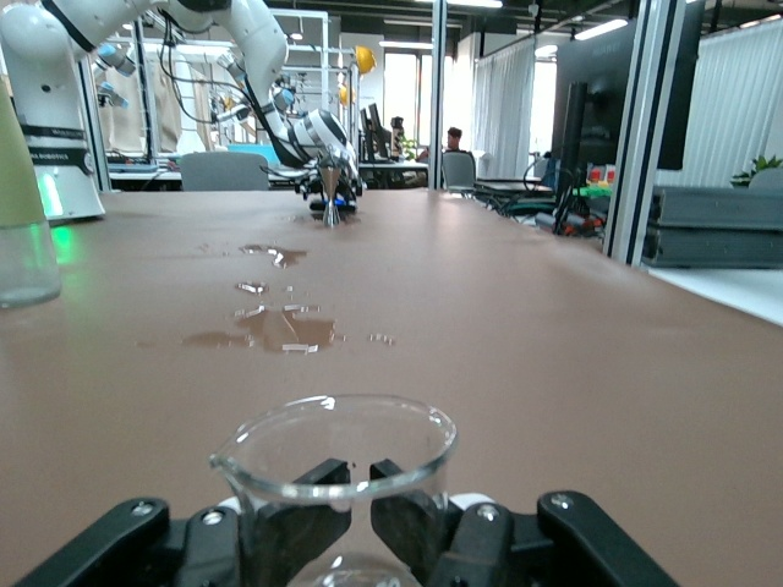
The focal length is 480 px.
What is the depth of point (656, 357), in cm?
40.5
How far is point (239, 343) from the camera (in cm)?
42.1
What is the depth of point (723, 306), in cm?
53.9
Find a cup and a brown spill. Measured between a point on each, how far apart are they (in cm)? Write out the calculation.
Cup: at (368, 522), depth: about 10.3 cm
Brown spill: at (284, 257), depth: about 73.0 cm
Difference in the image plane: about 19.6 cm
Depth difference = 73.0 - 10.3 = 62.7 cm
Distance = sqrt(difference in the image plane^2 + depth difference^2) = sqrt(19.6^2 + 62.7^2) = 65.7 cm
